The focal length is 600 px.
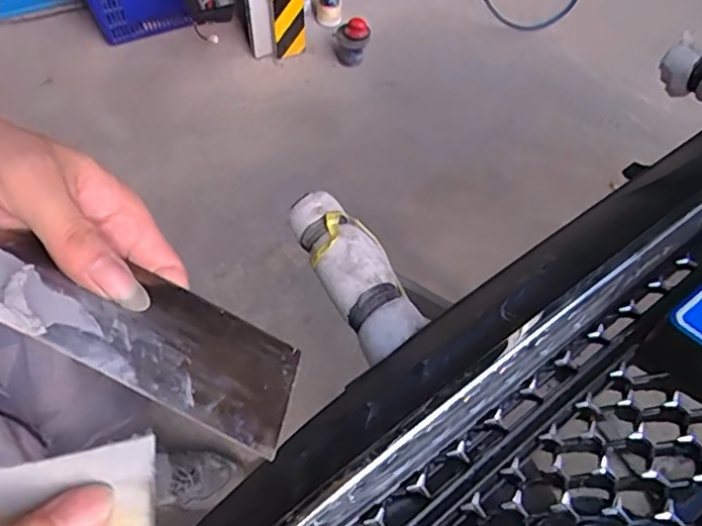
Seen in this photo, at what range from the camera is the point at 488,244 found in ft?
4.904

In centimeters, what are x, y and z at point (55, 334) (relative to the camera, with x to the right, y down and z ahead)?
(-10.9, 2.6, 21.9)

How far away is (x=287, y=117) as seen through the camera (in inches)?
59.48

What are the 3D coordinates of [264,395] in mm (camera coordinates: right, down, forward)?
(-37, 56, 255)

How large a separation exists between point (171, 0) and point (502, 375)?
154.1cm

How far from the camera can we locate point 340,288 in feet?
1.791

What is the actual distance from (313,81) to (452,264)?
58.0 centimetres

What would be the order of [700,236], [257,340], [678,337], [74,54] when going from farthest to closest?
[74,54], [700,236], [678,337], [257,340]

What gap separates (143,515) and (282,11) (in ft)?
4.940

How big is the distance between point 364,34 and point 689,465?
4.528ft

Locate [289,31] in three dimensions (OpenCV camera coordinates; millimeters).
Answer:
(-161, -602, 1557)

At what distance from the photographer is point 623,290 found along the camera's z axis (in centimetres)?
48.8

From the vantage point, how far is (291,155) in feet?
4.673

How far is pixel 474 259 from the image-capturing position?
1.487m

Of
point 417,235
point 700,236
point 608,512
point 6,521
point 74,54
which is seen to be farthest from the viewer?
point 74,54

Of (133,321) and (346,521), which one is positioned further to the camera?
(346,521)

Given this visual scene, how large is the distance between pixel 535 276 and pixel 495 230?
3.463 feet

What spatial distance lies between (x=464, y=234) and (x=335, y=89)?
49.9 cm

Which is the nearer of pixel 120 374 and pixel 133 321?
pixel 120 374

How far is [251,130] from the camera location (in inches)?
58.89

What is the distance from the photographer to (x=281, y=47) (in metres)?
1.580

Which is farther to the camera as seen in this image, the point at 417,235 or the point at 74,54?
the point at 74,54

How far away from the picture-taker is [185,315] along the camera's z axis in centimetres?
26.9
